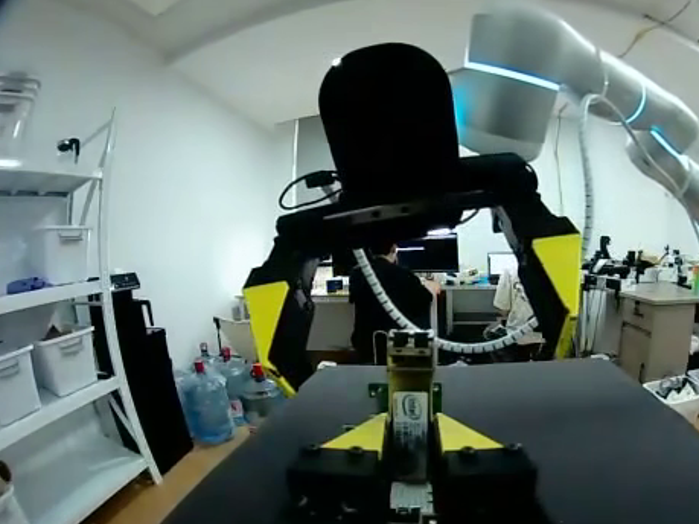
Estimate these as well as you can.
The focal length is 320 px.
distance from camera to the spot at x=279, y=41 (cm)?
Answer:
The estimated depth of the spot at x=279, y=41 from the camera is 182 centimeters.
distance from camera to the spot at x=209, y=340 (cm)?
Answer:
The estimated depth of the spot at x=209, y=340 from the camera is 230 centimeters.
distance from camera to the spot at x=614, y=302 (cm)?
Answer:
The estimated depth of the spot at x=614, y=302 from the camera is 161 centimeters.
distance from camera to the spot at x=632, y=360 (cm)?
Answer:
The estimated depth of the spot at x=632, y=360 from the camera is 134 centimeters.
